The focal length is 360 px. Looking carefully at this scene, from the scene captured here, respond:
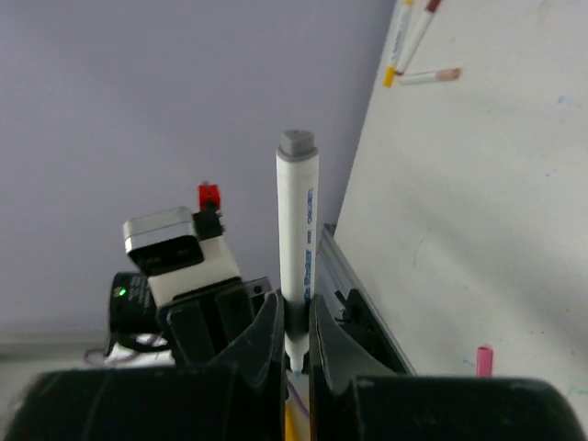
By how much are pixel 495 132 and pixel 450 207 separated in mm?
97

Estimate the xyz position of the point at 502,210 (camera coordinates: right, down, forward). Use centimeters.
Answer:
(19.8, -1.5, 35.4)

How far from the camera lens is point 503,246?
0.349 m

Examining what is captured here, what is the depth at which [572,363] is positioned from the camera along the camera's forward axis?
280 mm

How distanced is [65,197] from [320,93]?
1.593 feet

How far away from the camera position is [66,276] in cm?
70.4

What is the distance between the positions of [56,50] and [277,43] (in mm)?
328

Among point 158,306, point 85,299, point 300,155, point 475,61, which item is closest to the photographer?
point 300,155

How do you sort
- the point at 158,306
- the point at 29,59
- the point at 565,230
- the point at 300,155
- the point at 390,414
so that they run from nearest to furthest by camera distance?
the point at 390,414
the point at 300,155
the point at 158,306
the point at 565,230
the point at 29,59

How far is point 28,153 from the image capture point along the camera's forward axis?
578 millimetres

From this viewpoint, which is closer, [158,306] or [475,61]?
[158,306]

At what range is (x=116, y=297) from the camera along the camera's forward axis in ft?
0.995

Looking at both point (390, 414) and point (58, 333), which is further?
point (58, 333)

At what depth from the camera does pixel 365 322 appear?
57.6cm

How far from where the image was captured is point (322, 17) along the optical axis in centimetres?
58.4

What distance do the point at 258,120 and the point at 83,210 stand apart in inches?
14.01

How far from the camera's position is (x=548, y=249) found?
304 mm

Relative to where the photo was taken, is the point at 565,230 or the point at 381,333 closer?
the point at 565,230

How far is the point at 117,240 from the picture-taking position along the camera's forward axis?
2.268ft

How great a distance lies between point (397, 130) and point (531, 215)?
0.886 ft

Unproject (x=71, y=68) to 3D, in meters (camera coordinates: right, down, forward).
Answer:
(-0.345, -0.237, 0.536)

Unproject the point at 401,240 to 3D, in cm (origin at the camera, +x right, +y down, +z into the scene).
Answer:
(14.4, 2.0, 52.2)

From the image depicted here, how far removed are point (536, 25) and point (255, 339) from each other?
0.390m
